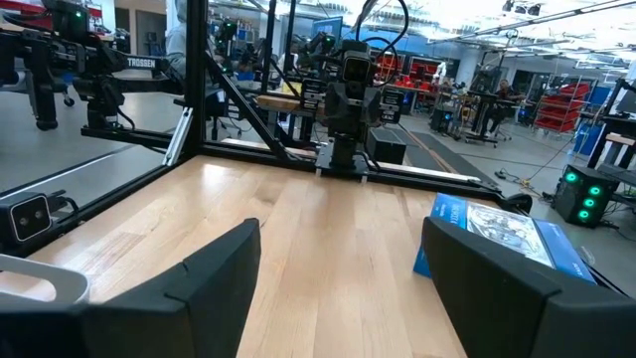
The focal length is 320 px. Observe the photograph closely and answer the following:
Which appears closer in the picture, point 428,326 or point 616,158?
point 428,326

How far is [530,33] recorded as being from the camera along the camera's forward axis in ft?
17.048

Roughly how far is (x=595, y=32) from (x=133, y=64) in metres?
6.732

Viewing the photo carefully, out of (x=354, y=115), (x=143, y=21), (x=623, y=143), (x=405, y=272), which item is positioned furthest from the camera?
(x=143, y=21)

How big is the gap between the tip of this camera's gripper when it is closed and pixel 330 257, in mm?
348

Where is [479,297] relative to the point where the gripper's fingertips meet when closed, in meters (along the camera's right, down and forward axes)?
(0.029, 0.010, -0.032)

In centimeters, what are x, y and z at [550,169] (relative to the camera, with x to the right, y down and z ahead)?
(322.9, -13.7, 440.1)

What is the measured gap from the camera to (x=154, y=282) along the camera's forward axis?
63 millimetres

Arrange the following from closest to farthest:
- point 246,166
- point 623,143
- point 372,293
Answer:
point 372,293, point 246,166, point 623,143

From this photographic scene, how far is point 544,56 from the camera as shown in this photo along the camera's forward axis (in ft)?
17.263

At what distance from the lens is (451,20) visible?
5.142m

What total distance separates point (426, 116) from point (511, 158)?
154.9 cm

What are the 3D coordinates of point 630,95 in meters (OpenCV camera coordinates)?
(3.089, -0.820, 3.136)

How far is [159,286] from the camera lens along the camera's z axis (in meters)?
0.061

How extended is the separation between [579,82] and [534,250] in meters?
6.207

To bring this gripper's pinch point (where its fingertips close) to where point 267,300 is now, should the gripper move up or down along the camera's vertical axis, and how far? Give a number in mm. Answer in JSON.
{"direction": "down", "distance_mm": 113}

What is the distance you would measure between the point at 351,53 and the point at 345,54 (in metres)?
0.012

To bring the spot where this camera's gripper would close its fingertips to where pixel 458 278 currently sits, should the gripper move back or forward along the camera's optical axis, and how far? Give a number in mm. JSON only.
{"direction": "back", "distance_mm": 23}

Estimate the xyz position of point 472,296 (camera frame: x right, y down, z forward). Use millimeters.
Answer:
(39, 29, 80)

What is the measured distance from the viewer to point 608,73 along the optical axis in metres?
4.993

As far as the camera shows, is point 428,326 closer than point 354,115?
Yes

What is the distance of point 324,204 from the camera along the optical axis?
1.993ft

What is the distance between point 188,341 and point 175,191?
55.7 cm

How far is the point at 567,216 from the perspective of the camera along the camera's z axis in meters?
3.103

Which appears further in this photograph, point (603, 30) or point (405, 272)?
point (603, 30)

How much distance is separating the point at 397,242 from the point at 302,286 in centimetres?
20.0

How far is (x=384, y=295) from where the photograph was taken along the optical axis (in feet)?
1.261
